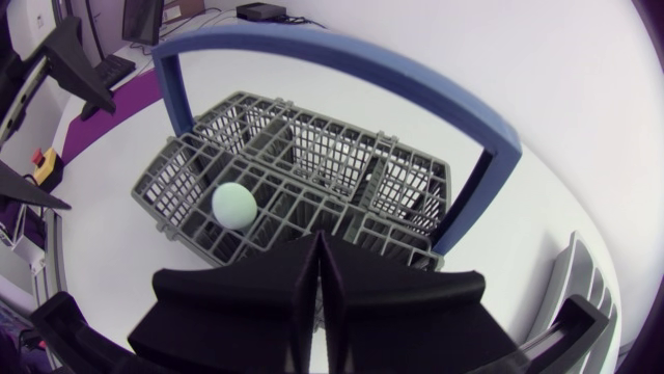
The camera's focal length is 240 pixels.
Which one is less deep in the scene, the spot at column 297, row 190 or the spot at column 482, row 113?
The spot at column 482, row 113
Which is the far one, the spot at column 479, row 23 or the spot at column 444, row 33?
The spot at column 444, row 33
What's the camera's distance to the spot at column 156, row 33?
~0.496 m
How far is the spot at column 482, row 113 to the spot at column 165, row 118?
~0.488 m
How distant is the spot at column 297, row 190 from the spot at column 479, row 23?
~0.546 m
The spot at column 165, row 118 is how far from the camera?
~0.379 m
